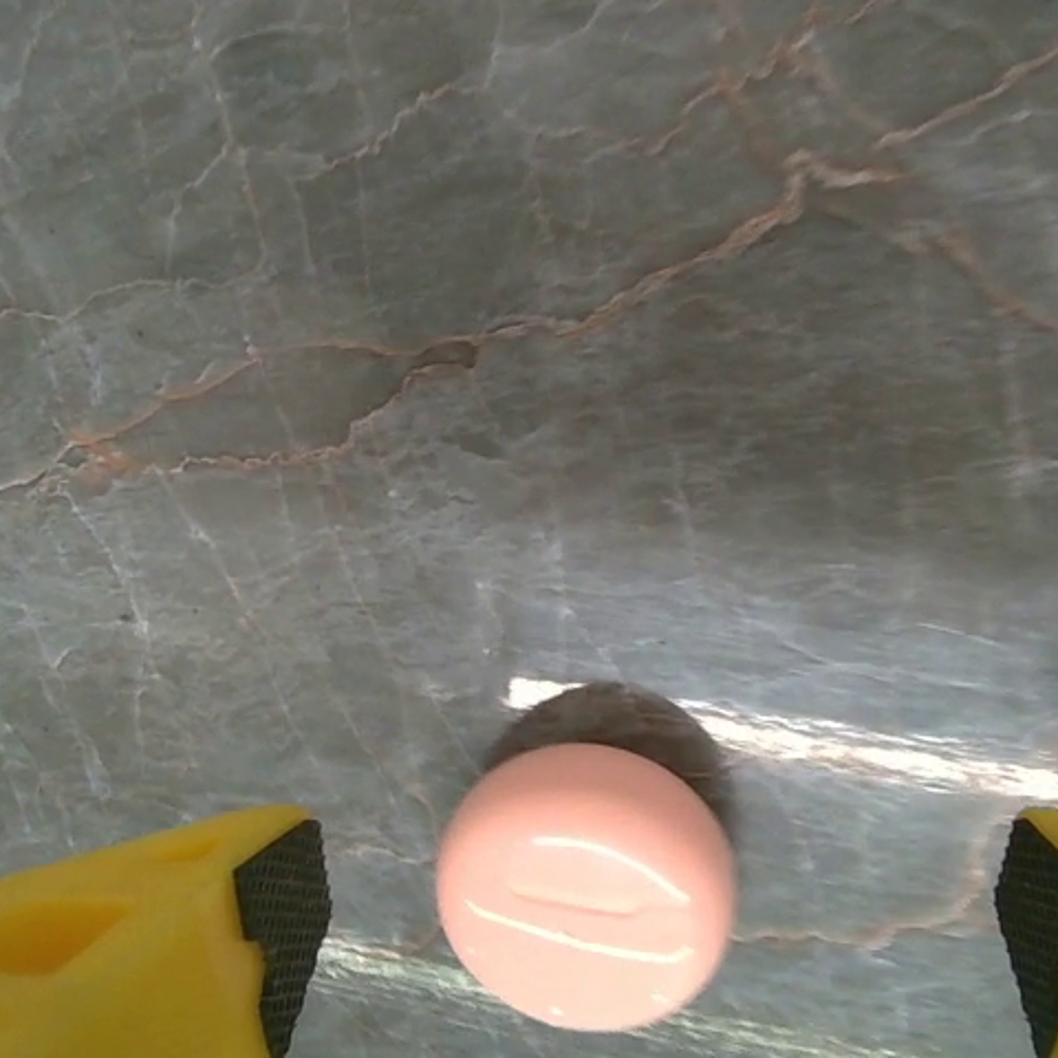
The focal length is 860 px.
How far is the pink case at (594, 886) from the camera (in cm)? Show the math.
Physical span ≈ 4.8 cm
Edges: (437, 886), (735, 886)
Span in the image = 735 − 437 = 298 px
Depth = focal length × physical span / span in the image = 860 × 4.8 / 298 = 13.9 cm
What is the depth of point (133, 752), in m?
0.161
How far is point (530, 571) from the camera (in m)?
0.141
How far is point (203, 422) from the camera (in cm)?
14.1
